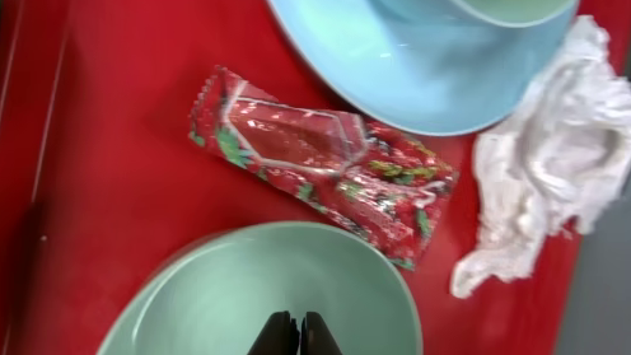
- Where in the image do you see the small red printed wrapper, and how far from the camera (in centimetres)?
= (323, 162), 17.6 cm
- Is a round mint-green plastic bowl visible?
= Yes
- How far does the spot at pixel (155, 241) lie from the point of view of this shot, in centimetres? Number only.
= 15.6
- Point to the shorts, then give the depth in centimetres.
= Not visible
